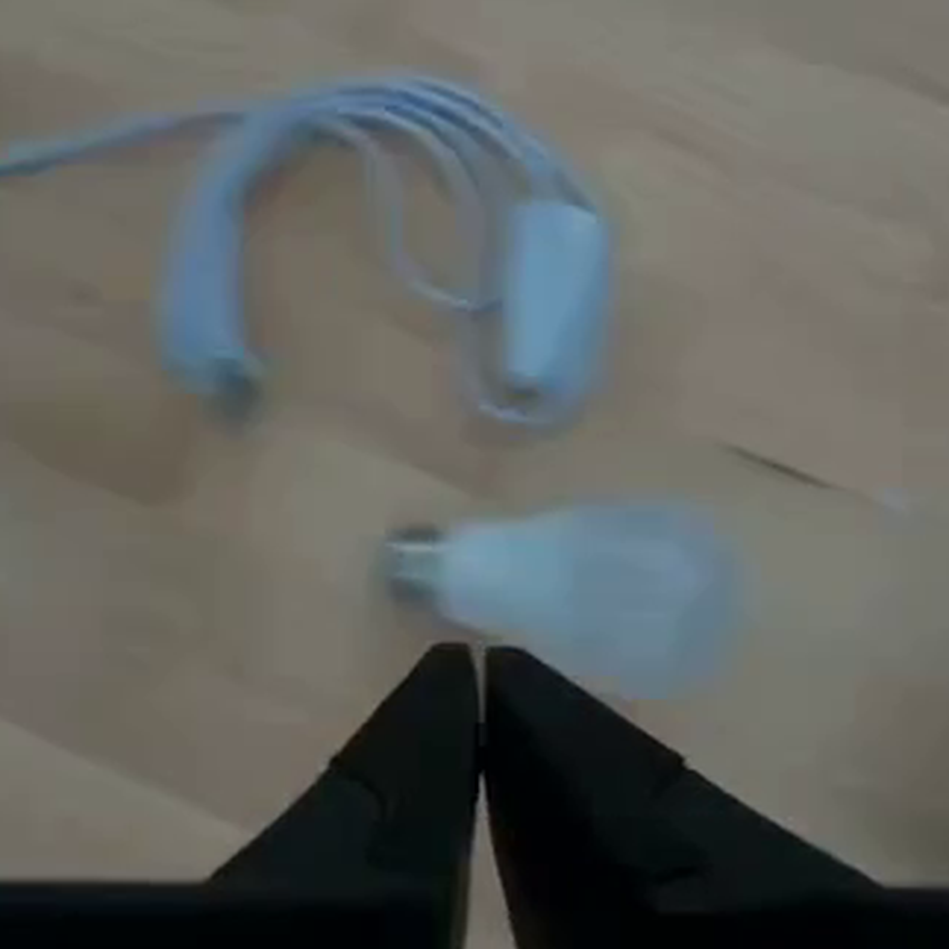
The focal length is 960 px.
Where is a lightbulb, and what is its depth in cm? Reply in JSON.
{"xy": [577, 586], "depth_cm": 31.1}
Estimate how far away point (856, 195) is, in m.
0.309
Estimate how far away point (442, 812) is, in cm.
6.8
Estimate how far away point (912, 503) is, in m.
0.299
